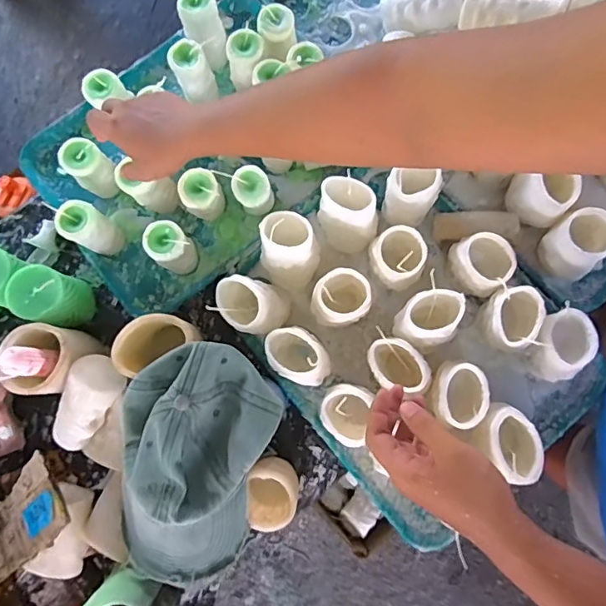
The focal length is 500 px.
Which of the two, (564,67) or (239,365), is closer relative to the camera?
(564,67)

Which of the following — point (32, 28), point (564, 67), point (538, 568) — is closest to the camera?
point (564, 67)

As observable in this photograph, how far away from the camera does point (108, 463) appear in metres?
0.633

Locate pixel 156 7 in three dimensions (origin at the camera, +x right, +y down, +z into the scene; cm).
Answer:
(-46.2, -93.1, 150.9)

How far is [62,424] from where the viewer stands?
62.0cm

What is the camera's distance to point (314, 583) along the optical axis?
50.14 inches

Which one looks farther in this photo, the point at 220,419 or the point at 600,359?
the point at 600,359

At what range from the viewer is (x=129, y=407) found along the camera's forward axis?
1.921 ft

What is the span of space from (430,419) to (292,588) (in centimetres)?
104.7

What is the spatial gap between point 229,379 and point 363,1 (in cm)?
61.2

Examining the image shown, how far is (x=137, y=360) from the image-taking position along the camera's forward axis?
60.2 centimetres

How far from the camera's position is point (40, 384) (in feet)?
2.007

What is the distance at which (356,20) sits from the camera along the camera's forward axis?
29.01 inches

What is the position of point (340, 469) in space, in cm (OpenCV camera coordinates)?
(5.0, 21.4, 66.7)

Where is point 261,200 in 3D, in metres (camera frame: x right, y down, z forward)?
(-0.052, -0.132, 0.625)

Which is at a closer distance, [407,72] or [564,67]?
[564,67]

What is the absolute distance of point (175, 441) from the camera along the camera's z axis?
55.3 centimetres

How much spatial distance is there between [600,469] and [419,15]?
640 mm

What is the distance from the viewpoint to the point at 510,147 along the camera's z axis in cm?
29.1

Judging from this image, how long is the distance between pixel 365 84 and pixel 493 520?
339 mm

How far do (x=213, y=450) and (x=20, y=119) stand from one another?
1405mm

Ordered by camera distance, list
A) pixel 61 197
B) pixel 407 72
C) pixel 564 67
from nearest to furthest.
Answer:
pixel 564 67
pixel 407 72
pixel 61 197

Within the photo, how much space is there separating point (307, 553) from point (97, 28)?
5.336 feet
